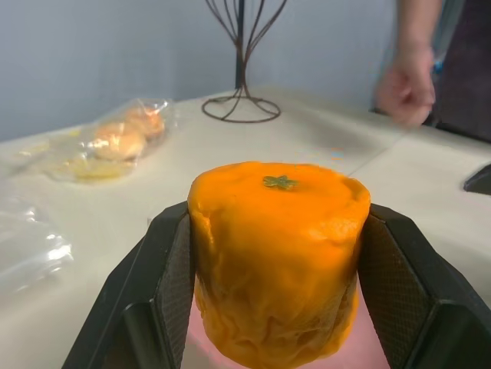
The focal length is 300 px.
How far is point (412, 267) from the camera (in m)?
0.06
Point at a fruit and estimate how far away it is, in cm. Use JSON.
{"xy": [278, 268], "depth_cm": 7.0}
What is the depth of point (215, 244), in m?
0.08
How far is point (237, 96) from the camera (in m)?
0.66
